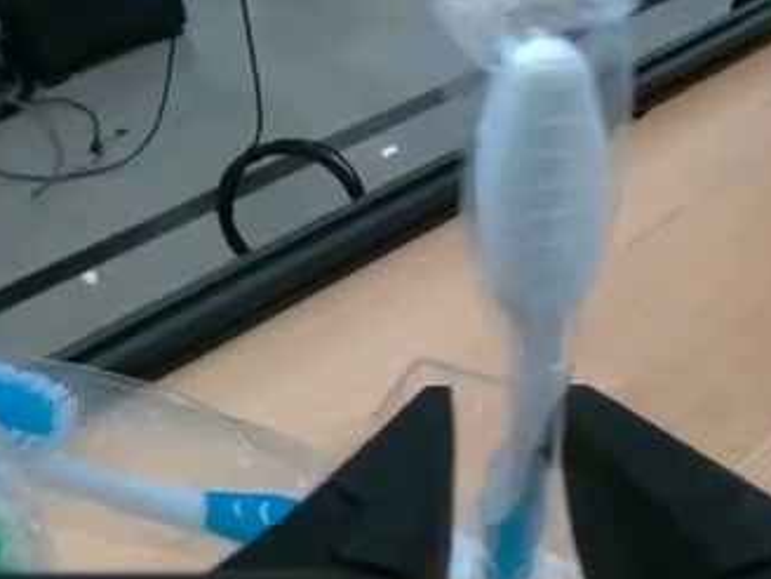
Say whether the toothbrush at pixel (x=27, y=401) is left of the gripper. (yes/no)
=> yes
